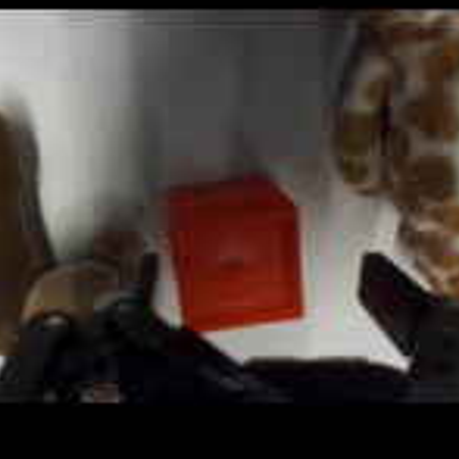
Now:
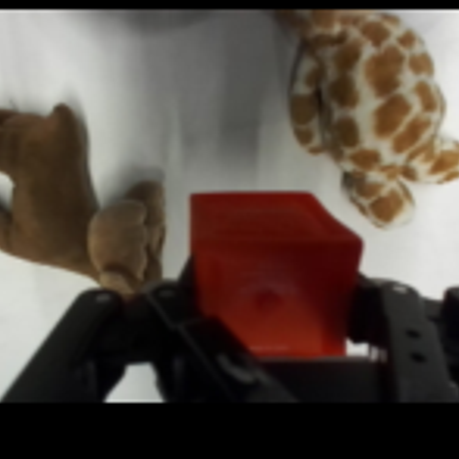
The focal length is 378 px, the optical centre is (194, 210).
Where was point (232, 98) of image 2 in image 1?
[252, 112]
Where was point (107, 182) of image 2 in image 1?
[64, 224]
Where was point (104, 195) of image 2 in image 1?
[59, 242]
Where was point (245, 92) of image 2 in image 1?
[271, 104]
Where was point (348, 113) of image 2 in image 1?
[440, 149]
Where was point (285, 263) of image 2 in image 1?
moved
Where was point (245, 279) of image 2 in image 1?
moved
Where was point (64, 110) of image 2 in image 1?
out of view
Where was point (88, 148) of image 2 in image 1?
[38, 174]
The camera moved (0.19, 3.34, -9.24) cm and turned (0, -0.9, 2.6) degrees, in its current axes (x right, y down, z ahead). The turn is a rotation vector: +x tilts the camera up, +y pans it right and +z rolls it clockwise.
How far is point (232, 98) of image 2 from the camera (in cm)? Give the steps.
Same point in image 1: (252, 112)
Lens distortion: small
Without the rotation = (252, 112) rotated by (0, 0.9, -2.6) degrees = (254, 109)
Shift in x = 254 - 232 = 22 px
Pixels from centre = 254 - 194 = 60 px
Depth = (focal length * move right - pixels from centre * move ahead) / shift = (378 * 0.19 - 60 * (-9.24)) / 22 = (71.82 - (-554.4)) / 22 = 626.22 / 22 = 28.5 cm
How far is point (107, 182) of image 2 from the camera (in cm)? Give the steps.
Same point in image 1: (64, 224)
Lens distortion: small
Without the rotation = (64, 224) rotated by (0, 0.9, -2.6) degrees = (71, 230)
Shift in y = 230 - 182 = 48 px
Pixels from centre = 230 - 210 = 20 px
Depth = (focal length * move down - pixels from centre * move ahead) / shift = (378 * 3.34 - 20 * (-9.24)) / 48 = (1262.52 - (-184.8)) / 48 = 1447.32 / 48 = 30.2 cm
